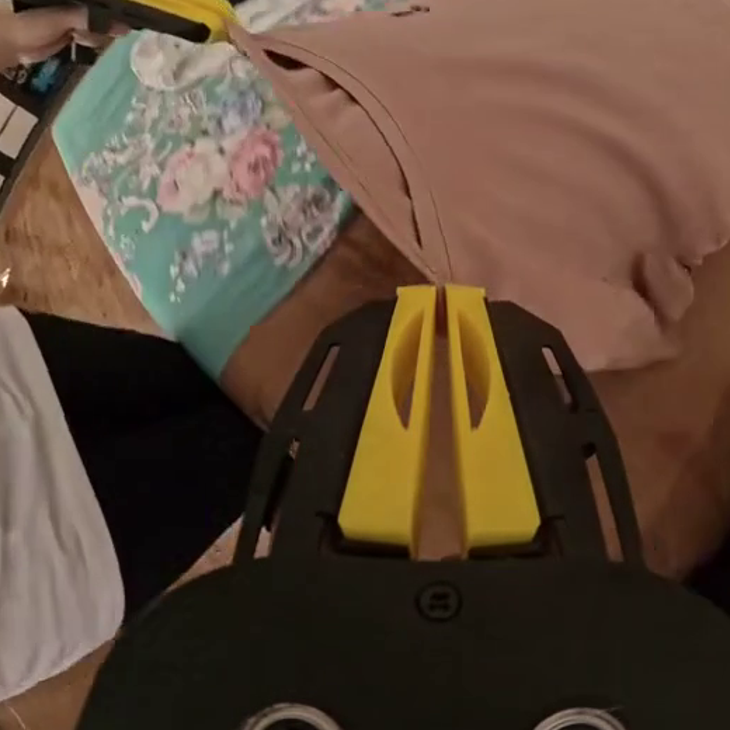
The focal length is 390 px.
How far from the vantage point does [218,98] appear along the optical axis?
26.04 inches

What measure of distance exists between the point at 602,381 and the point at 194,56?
1.098 meters

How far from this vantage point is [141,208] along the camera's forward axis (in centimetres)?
68.7

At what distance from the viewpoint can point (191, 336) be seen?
61.2cm

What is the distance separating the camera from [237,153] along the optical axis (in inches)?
24.46

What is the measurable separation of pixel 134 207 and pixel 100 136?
34.5cm

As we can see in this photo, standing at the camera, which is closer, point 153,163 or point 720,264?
point 720,264

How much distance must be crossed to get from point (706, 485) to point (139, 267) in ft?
3.202

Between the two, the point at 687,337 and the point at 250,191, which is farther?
the point at 250,191

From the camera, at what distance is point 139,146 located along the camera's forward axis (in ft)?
2.339

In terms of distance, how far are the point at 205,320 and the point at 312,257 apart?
0.667 ft

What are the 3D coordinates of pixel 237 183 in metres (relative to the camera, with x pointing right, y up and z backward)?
(-0.225, 0.296, -0.612)

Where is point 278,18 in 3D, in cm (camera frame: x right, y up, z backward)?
(-22.3, 71.9, -63.5)

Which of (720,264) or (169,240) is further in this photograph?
(169,240)

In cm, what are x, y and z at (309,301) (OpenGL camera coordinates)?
(-7.8, 8.6, -54.4)

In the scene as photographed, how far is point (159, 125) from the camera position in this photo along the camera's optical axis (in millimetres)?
706

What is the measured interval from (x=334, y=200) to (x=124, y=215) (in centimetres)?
47.8

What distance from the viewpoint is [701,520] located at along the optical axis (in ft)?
1.287

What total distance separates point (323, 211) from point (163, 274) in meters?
0.318

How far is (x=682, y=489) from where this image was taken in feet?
1.330

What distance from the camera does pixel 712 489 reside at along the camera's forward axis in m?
0.389
